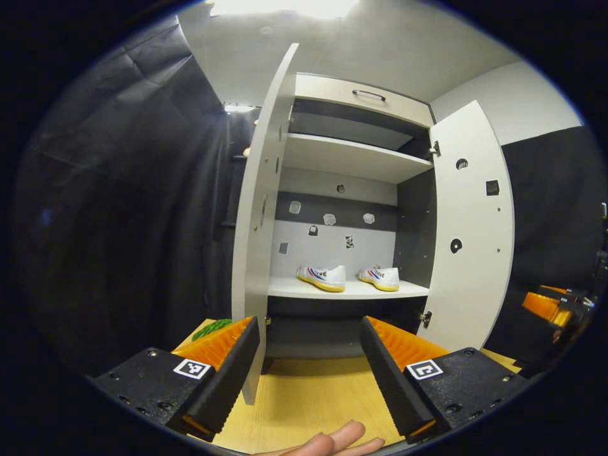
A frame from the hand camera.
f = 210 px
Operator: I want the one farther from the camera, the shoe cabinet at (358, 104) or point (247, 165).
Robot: The shoe cabinet at (358, 104) is further.
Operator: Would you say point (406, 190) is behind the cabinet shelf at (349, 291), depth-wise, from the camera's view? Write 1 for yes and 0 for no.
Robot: 1
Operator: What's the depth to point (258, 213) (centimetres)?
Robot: The camera is 24.4 cm from point (258, 213).
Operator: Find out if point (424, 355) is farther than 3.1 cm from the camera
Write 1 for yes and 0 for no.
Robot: 1
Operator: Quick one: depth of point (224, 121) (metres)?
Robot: Approximately 0.985 m.
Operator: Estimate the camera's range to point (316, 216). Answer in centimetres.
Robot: Around 73.4 cm.
